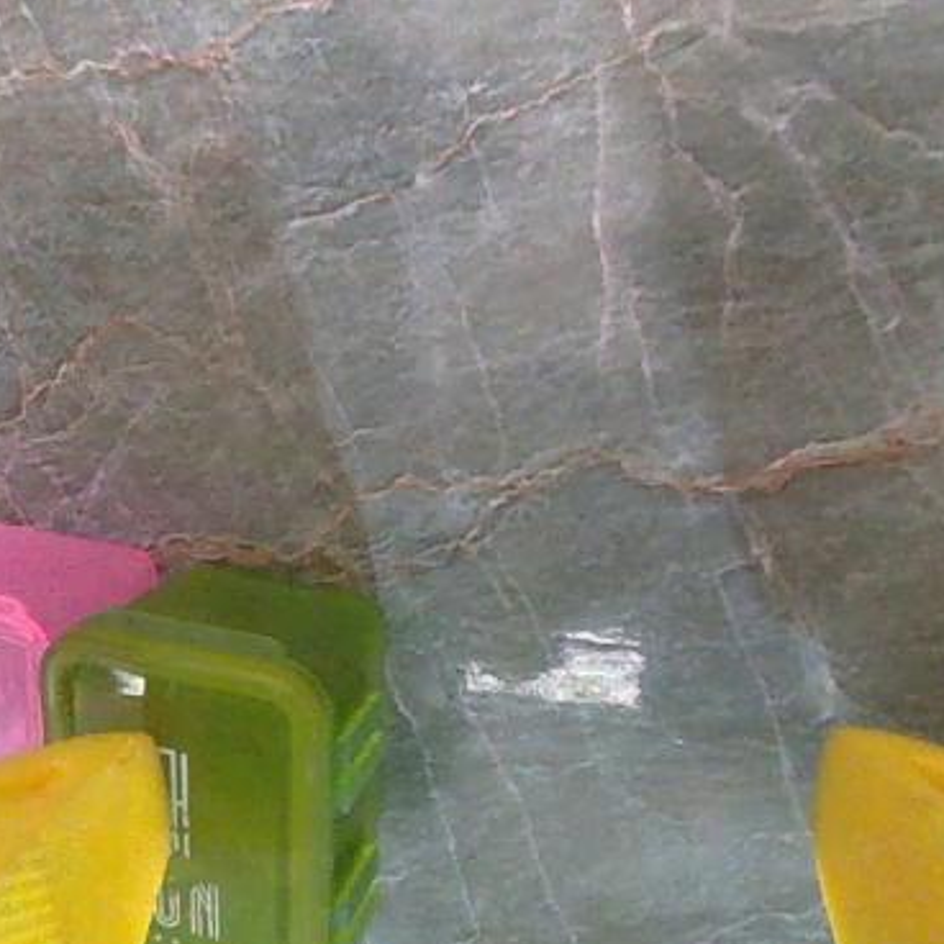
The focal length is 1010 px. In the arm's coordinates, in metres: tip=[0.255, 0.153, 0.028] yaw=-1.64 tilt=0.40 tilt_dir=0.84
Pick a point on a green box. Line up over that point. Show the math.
Green box: at (221, 768)
Where the gripper would land: (535, 699)
Offset right in the image ≈ -0.023 m
Offset up in the image ≈ 0.001 m
Image right, in the arm's axes = (cos(yaw), sin(yaw)) = (cos(-1.64), sin(-1.64)) = (-0.069, -0.998)
Image up, in the arm's axes = (-sin(yaw), cos(yaw)) = (0.998, -0.069)
Move = offset right * image right + offset up * image up = -0.023 * (-0.069, -0.998) + 0.001 * (0.998, -0.069) = (0.003, 0.023) m
Goal = tip + move = (0.255, 0.153) + (0.003, 0.023) = (0.258, 0.176) m
Distance to move = sqrt(0.003^2 + 0.023^2) = 0.023 m
Lined up before the move (within 0.02 m)? 0.023 >= 0.02, so no
